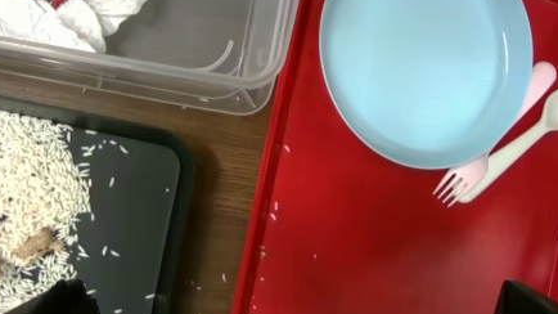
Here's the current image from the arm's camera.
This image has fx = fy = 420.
is the red tray at pixel (x=309, y=242) closer than 100 mm to the camera
no
Please determine how far apart the plate at pixel (x=424, y=44) and the red tray at pixel (x=309, y=242) are.
about 183 mm
What's the camera's distance to the black tray at pixel (x=148, y=218)?
about 295 mm
depth of point (x=170, y=223)
about 298 mm
